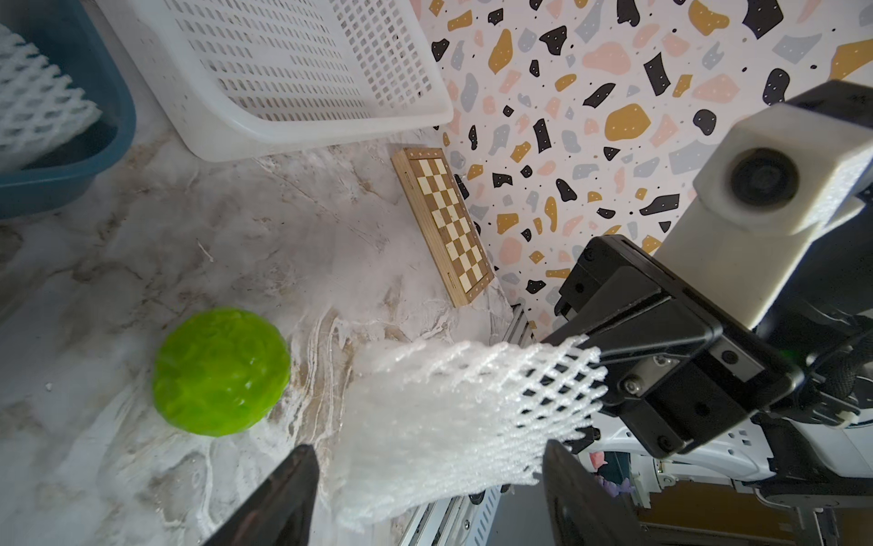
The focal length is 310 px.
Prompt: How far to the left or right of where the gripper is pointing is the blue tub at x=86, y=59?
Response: left 0.180 metres

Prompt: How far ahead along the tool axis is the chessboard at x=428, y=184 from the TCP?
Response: 0.420 metres

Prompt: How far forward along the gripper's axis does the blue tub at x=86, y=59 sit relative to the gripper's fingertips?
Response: 0.131 metres

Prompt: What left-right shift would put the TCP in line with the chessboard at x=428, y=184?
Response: left 0.004 metres

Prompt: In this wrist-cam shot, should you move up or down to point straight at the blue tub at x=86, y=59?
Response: up

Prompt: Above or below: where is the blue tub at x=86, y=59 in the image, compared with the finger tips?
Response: above

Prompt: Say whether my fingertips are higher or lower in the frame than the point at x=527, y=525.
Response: higher

